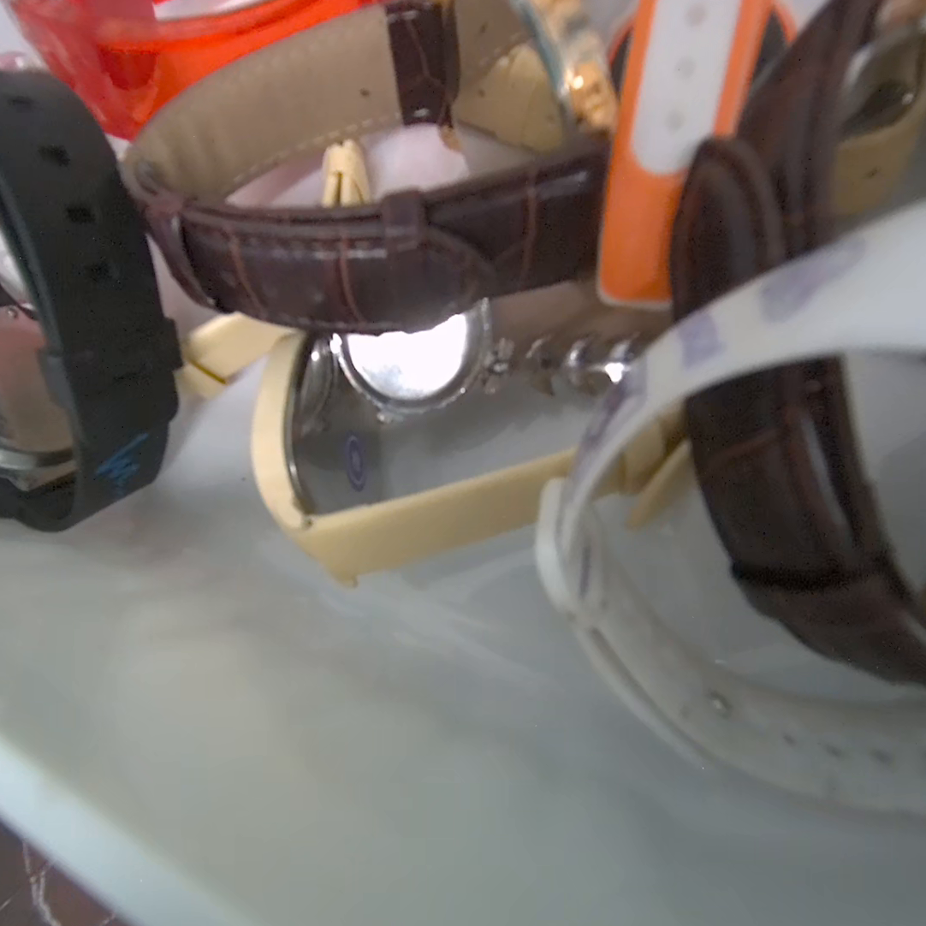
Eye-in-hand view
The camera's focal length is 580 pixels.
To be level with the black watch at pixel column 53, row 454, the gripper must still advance 4 cm.
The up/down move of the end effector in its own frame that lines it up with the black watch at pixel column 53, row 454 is 4 cm up.
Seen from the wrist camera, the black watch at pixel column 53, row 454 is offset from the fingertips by 7 cm to the left.
